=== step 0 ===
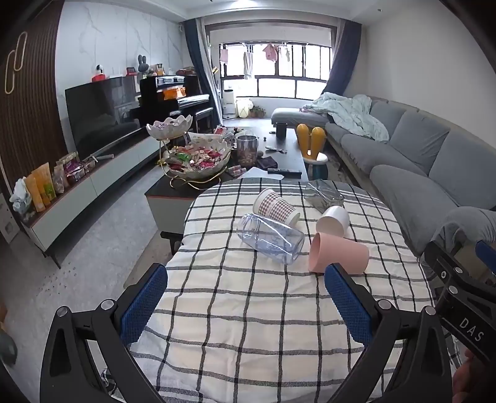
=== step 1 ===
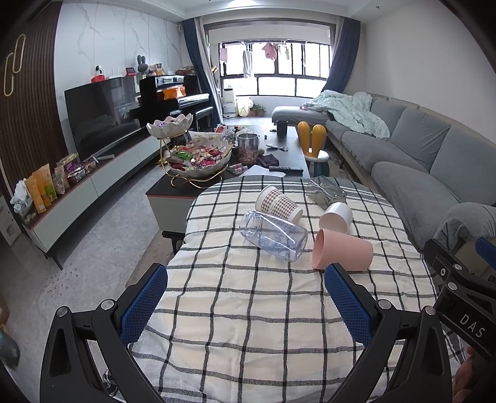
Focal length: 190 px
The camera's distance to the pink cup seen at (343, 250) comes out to 29 cm.
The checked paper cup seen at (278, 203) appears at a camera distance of 41 cm.
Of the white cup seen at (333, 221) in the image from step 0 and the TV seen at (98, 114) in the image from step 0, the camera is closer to the white cup.
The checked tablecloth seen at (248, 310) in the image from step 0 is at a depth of 28 cm.
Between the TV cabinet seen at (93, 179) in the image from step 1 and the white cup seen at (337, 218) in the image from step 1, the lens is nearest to the white cup.
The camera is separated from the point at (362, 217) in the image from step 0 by 45 cm.
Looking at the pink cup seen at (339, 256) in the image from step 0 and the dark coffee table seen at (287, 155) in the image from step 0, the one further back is the dark coffee table.
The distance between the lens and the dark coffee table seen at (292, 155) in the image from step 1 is 101 cm.
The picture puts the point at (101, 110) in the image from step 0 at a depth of 129 cm.
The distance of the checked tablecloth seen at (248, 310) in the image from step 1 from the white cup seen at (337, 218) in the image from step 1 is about 24 cm.
